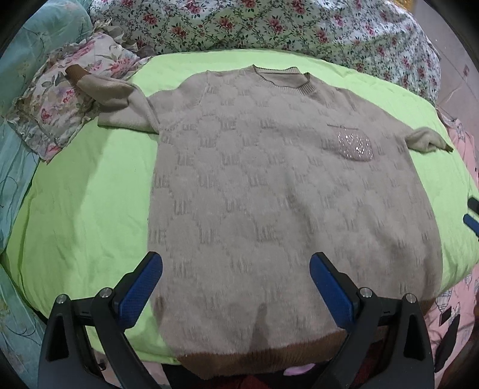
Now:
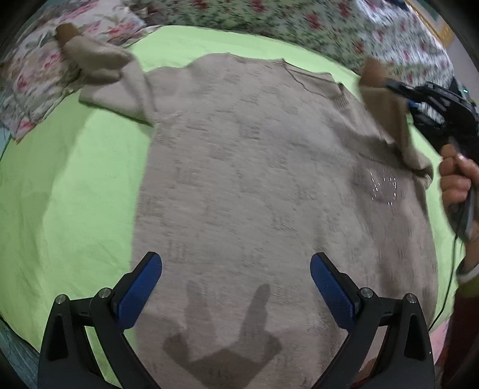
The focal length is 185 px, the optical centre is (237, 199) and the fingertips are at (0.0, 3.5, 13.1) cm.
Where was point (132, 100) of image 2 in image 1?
[141, 119]
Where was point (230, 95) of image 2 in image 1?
[213, 102]
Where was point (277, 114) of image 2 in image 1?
[250, 109]
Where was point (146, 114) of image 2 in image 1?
[153, 126]
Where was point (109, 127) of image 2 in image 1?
[126, 140]
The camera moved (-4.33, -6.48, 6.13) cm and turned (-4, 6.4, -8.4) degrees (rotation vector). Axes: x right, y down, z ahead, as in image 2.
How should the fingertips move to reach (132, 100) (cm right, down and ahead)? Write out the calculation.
Same point in image 1: (141, 119)
Lens distortion: too large to triangulate
Depth ≈ 21.3 cm
Right of the camera ≈ -15.6 cm
Down from the camera ≈ -14.6 cm
Offset = (right, down, depth) - fingertips = (-15.6, -14.6, 21.3) - (0.0, 3.5, 13.1) = (-15.6, -18.1, 8.2) cm
Between the fingers? no
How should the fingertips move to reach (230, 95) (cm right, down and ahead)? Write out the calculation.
Same point in image 1: (213, 102)
Lens distortion: too large to triangulate
Depth ≈ 24.7 cm
Right of the camera ≈ -1.1 cm
Down from the camera ≈ -15.7 cm
Offset = (right, down, depth) - fingertips = (-1.1, -15.7, 24.7) - (0.0, 3.5, 13.1) = (-1.1, -19.2, 11.6) cm
Between the fingers? no
